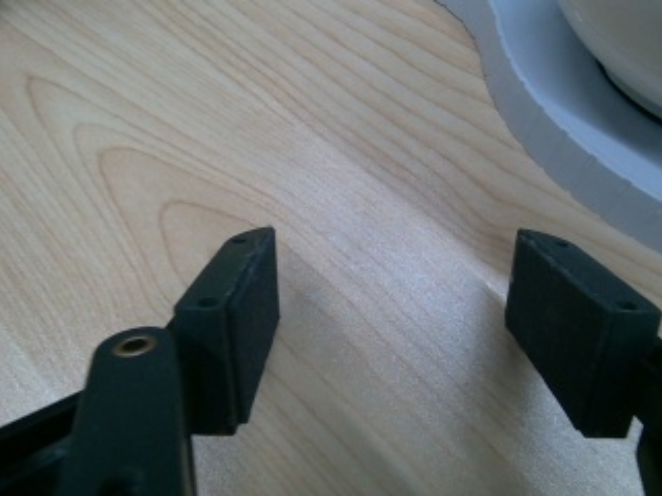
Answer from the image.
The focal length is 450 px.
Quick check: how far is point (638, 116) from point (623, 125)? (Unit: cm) Around 0.6 cm
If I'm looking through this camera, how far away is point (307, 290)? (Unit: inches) Around 4.3 in
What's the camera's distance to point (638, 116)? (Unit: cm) Around 11.6 cm
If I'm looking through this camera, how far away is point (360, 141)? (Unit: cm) Around 13.3 cm
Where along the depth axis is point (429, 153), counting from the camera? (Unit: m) Around 0.130 m
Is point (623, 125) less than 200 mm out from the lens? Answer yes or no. Yes
